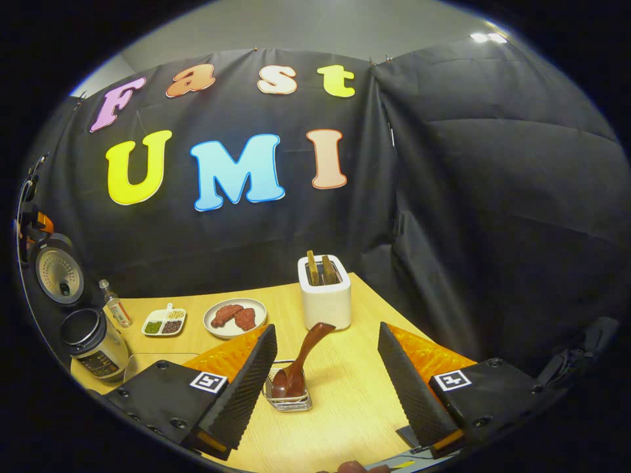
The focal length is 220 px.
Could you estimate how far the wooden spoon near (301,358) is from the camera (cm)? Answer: Somewhere near 30.4 cm.
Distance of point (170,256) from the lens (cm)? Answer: Somewhere near 70.2 cm.
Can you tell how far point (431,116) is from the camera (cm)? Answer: Approximately 69.6 cm.
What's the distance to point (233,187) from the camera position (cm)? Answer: The depth is 76.0 cm.
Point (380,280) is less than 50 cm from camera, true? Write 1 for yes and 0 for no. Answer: 0
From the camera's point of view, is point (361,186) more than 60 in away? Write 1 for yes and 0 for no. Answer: 0
